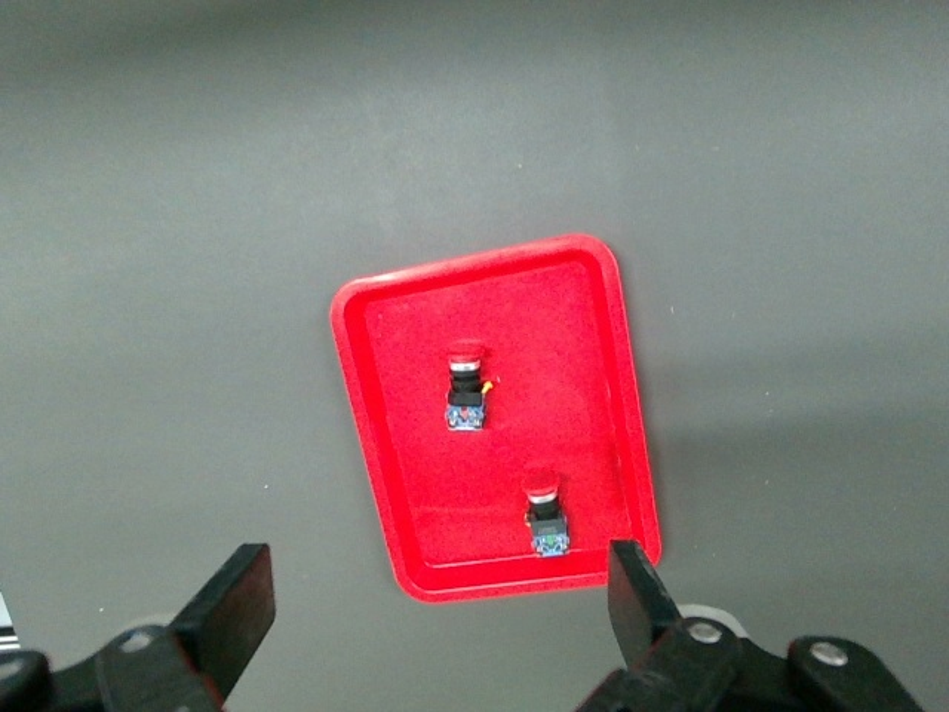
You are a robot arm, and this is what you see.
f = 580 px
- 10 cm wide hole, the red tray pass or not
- No.
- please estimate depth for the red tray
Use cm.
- 53.2 cm.
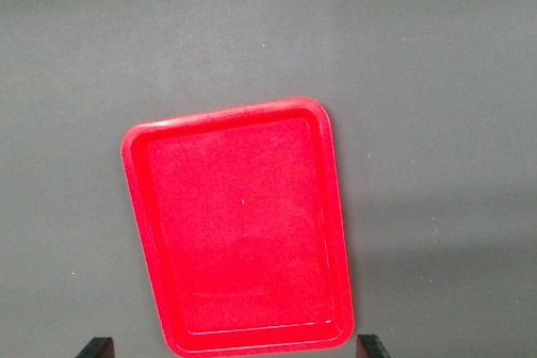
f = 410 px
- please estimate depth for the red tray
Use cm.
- 54.3 cm.
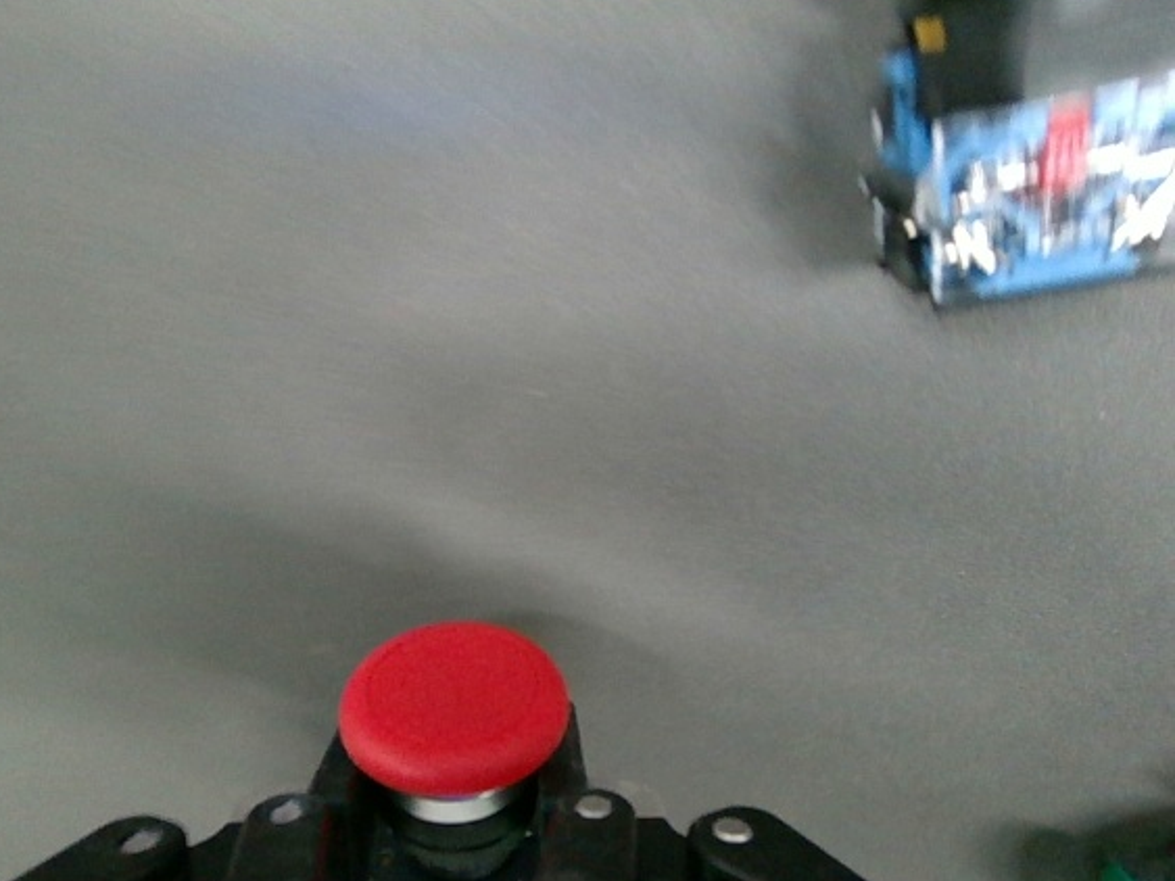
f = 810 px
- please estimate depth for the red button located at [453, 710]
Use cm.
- 13.4 cm.
